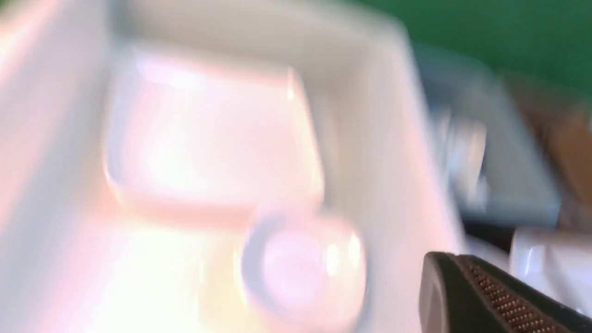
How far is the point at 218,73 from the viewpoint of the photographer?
1.484 feet

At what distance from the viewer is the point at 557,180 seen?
0.567 metres

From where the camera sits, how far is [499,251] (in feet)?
1.562

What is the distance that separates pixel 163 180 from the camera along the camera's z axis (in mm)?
384

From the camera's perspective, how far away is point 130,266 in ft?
1.106

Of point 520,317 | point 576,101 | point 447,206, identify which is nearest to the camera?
point 520,317

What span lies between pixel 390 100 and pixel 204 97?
0.191 meters

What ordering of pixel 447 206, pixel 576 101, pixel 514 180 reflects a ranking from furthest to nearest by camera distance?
pixel 576 101 > pixel 514 180 > pixel 447 206

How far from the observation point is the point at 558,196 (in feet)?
1.792

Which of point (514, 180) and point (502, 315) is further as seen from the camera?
point (514, 180)

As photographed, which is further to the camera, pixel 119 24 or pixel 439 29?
pixel 439 29

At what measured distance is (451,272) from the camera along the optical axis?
10.1 centimetres

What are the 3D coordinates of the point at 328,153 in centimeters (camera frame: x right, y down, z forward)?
(3.5, -2.1, 47.7)

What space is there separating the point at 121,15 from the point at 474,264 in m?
0.439

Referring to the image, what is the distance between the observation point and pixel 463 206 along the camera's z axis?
48.7 cm

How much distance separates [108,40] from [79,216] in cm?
18.4

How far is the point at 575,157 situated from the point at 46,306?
665 millimetres

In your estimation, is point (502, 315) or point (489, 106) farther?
point (489, 106)

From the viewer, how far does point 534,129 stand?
61.3 centimetres

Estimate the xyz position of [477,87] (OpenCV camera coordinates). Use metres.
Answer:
(0.257, -0.121, 0.599)

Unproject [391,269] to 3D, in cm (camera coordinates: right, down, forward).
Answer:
(8.1, 8.5, 36.5)

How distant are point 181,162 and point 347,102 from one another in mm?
218

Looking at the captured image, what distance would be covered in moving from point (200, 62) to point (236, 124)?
8.4 centimetres
